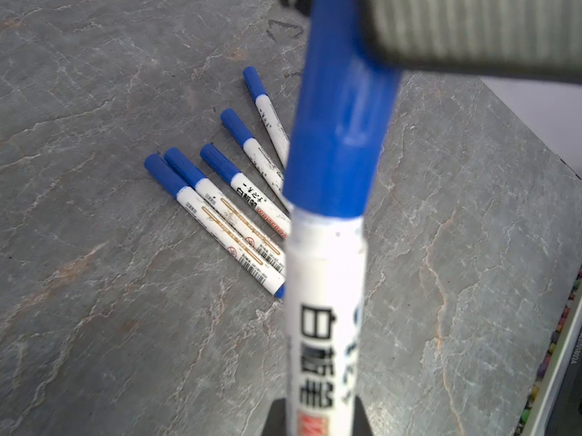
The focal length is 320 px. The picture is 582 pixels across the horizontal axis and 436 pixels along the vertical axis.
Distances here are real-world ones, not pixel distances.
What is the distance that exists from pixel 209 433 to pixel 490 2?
221mm

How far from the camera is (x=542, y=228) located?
0.357 m

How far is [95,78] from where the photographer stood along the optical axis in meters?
0.279

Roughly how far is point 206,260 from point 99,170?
99mm

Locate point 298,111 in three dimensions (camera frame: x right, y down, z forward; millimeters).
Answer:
(1, -13, 44)

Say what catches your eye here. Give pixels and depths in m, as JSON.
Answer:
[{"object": "grey tabletop", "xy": [17, 250], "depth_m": 0.208}]

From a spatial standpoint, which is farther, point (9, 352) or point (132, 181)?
point (132, 181)

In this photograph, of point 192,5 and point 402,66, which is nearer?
point 402,66

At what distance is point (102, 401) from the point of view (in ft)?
0.604

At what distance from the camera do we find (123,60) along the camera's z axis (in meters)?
0.296

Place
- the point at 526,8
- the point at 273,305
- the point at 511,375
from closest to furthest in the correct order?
the point at 526,8 → the point at 273,305 → the point at 511,375

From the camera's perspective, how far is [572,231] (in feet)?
1.217

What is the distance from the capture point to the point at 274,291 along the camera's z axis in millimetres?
227

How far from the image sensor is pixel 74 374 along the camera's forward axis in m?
0.187

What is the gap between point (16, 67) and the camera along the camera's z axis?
0.264 meters

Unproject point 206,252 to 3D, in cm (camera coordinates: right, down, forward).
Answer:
(-6.0, 2.4, 23.9)

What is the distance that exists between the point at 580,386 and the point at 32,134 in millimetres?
480

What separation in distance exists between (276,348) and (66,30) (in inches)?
11.87
